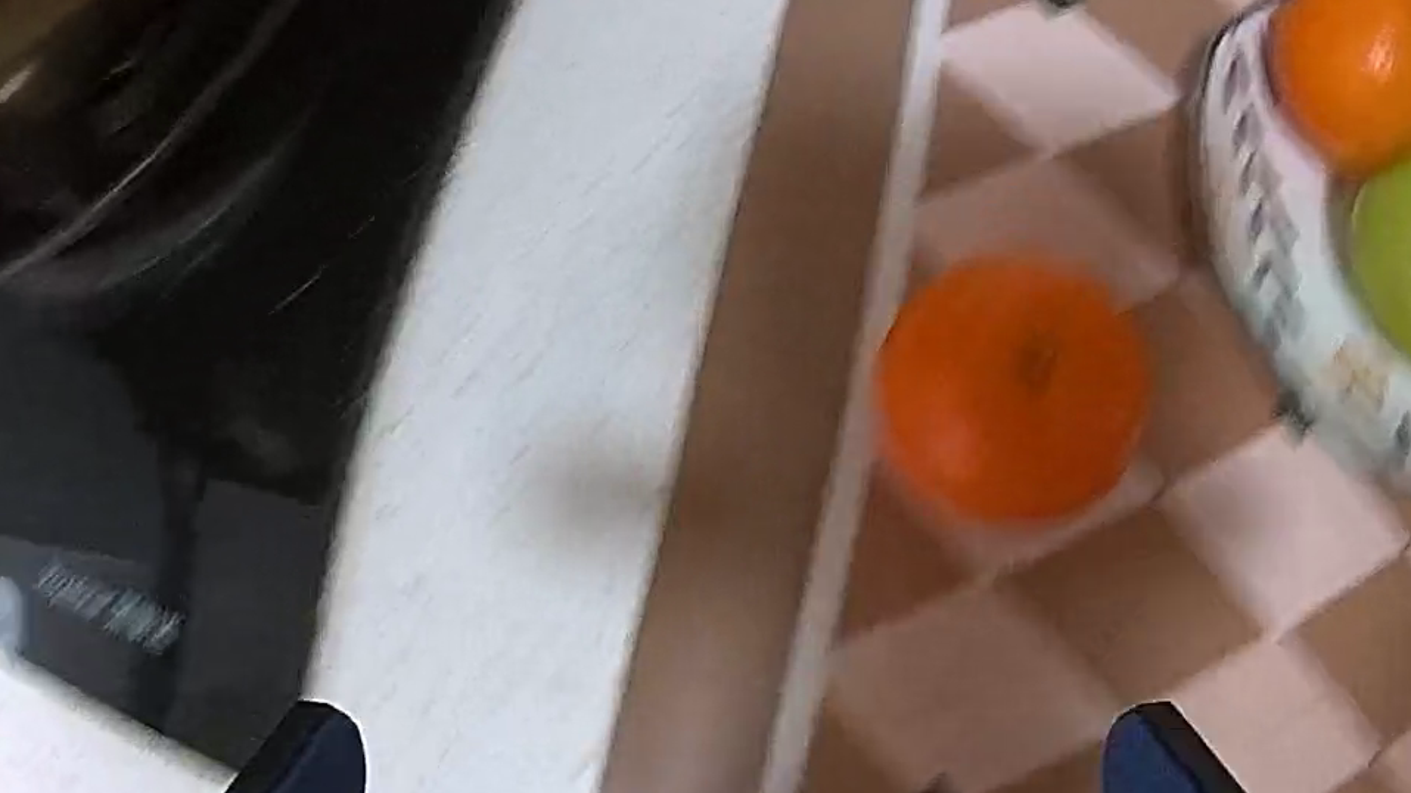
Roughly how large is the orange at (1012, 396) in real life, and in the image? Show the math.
Real span ≈ 5.7 cm
Endpoints: (1012, 257), (1012, 521)
Span in pixels = 521 - 257 = 264 px
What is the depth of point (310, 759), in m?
0.091
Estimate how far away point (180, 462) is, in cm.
24.6
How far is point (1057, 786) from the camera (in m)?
0.204
